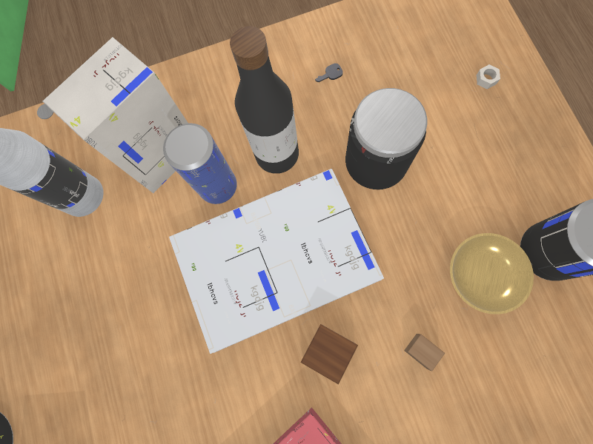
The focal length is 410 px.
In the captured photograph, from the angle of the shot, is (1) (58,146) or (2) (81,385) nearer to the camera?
(2) (81,385)

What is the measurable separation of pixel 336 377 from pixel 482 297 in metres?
0.204

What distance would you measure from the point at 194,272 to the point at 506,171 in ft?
1.384

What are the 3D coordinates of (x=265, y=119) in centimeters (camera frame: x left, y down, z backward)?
(3.1, -10.3, -41.5)

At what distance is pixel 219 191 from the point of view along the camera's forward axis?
0.506m

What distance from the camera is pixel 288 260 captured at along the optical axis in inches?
20.11

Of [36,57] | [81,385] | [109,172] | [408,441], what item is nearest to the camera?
[408,441]

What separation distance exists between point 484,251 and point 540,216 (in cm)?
8.8

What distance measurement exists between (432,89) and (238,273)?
0.364 m

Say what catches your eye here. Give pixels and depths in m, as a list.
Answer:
- nut (488,72): 0.568 m
- box (120,112): 0.409 m
- cube (329,354): 0.454 m
- coin (44,112): 0.598 m

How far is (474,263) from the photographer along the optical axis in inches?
20.11

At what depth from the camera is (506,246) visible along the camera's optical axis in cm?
50.1

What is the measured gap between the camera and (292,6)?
1552 mm

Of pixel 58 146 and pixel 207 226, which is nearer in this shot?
pixel 207 226

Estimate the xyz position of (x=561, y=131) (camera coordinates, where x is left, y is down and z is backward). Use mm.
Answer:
(-351, -120, -548)

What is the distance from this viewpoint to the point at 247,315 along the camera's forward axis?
1.633 ft

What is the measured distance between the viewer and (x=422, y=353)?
0.470 metres

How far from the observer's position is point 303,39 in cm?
60.4
